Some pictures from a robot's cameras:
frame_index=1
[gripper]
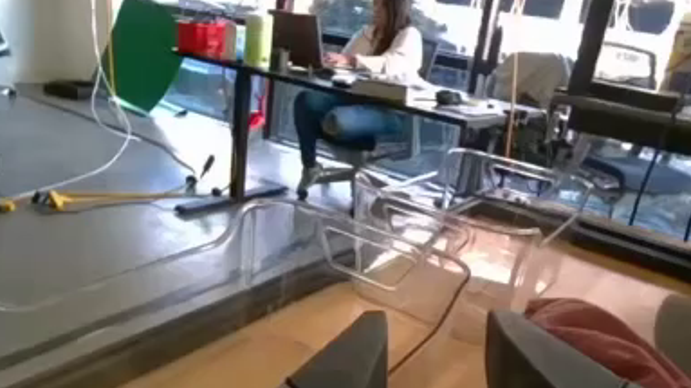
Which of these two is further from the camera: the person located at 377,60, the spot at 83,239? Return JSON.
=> {"estimate": "person located at 377,60"}
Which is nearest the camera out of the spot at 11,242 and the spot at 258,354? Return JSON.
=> {"estimate": "spot at 258,354"}
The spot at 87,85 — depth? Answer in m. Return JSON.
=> {"estimate_m": 5.23}
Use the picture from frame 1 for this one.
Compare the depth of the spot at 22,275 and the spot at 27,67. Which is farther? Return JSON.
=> {"estimate": "spot at 27,67"}
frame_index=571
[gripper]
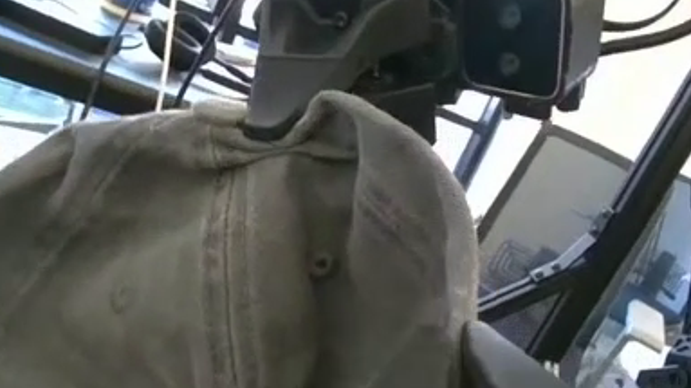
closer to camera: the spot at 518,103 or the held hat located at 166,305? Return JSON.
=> {"estimate": "held hat located at 166,305"}
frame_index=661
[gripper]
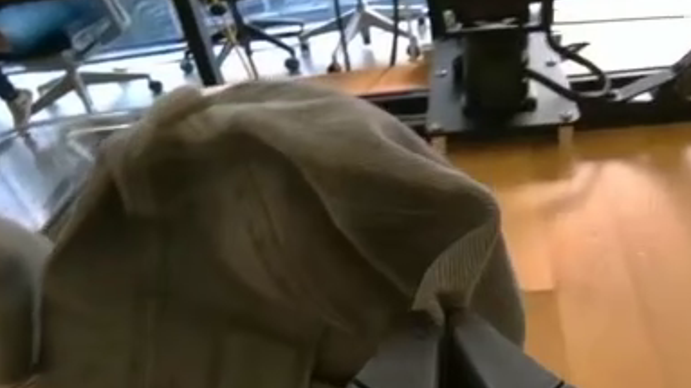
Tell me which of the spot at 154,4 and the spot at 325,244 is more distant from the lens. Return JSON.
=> {"estimate": "spot at 154,4"}
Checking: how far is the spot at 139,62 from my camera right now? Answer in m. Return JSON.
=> {"estimate_m": 3.42}
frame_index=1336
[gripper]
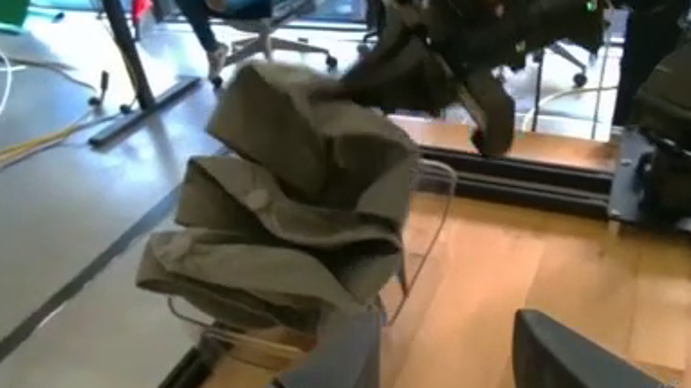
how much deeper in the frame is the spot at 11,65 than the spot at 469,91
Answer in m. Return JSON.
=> {"estimate_m": 3.66}
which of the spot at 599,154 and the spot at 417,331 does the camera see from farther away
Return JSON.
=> {"estimate": "spot at 599,154"}
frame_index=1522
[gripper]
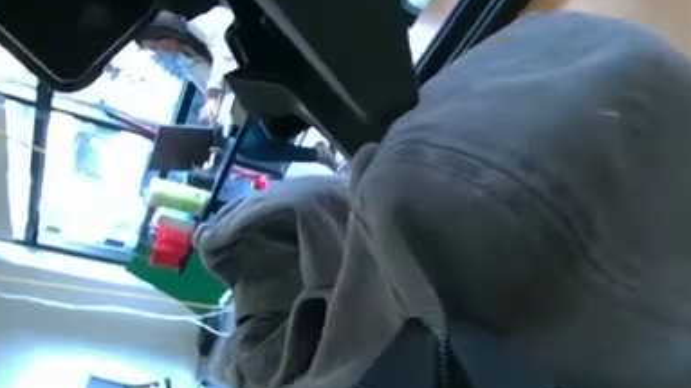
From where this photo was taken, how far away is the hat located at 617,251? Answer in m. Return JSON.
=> {"estimate_m": 0.12}
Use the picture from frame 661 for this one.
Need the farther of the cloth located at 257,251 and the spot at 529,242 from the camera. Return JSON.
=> {"estimate": "spot at 529,242"}
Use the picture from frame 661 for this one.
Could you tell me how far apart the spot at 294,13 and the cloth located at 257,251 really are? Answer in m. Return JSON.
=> {"estimate_m": 3.13}
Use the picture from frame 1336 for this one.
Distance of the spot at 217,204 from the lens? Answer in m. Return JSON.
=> {"estimate_m": 0.45}
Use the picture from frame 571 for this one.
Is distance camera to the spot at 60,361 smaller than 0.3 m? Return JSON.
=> {"estimate": true}
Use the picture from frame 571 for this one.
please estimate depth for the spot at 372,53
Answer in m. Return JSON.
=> {"estimate_m": 0.21}
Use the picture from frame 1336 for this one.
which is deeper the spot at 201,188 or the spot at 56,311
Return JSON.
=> {"estimate": "spot at 56,311"}
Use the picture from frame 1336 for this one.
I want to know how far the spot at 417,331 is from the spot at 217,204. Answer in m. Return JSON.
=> {"estimate_m": 0.22}
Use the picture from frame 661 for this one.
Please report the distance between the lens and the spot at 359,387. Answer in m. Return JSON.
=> {"estimate_m": 0.07}
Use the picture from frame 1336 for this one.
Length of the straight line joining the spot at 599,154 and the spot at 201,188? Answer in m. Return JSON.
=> {"estimate_m": 0.51}
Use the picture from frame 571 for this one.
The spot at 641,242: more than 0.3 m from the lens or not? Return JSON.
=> {"estimate": true}
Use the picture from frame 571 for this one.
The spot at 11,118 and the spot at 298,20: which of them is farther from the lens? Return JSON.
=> {"estimate": "spot at 11,118"}
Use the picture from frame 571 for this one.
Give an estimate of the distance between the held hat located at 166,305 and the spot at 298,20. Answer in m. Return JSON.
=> {"estimate_m": 0.12}
